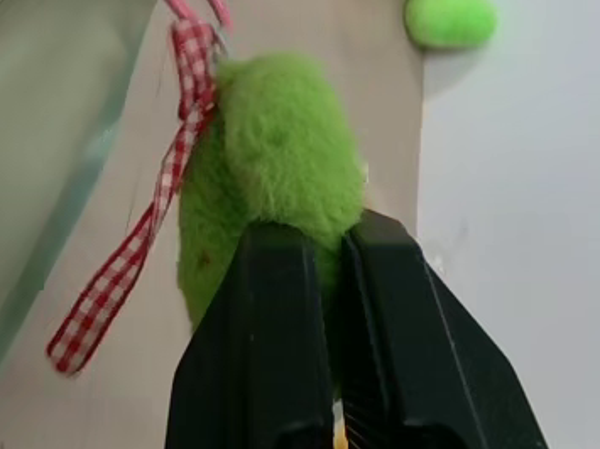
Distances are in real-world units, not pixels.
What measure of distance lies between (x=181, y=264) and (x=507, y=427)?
0.192ft

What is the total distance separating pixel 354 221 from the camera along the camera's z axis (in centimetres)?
8.9

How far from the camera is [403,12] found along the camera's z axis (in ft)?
2.235

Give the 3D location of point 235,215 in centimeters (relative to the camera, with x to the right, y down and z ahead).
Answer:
(-1.0, -0.1, 10.0)

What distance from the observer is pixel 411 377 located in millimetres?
66

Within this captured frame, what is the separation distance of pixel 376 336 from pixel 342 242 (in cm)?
1.8

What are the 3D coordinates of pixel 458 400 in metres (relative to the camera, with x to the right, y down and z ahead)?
(0.015, 0.016, 0.065)

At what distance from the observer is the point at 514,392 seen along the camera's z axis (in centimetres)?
6.8

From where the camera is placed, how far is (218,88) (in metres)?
0.101

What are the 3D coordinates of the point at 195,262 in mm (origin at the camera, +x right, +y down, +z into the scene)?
(-16, 6, 104)

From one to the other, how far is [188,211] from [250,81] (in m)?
0.023

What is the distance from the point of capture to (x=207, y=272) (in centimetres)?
10.2

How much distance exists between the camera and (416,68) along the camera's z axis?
70.0 cm

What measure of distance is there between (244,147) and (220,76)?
15 millimetres

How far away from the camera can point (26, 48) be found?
0.401 feet

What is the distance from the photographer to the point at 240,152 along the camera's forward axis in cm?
9.3
